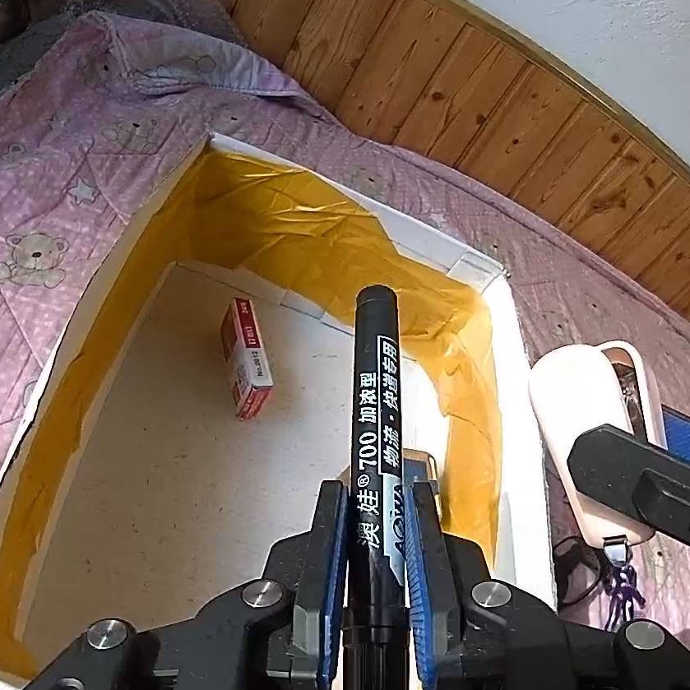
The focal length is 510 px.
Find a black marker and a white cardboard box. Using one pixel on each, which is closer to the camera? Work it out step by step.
Black marker: pixel (376, 626), depth ≈ 9.9 cm
White cardboard box: pixel (175, 503), depth ≈ 26.7 cm
Comparison: 9.9 < 26.7
Closer: black marker
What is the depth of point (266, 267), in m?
0.361
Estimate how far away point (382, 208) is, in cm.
31.8
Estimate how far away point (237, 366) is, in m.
0.315
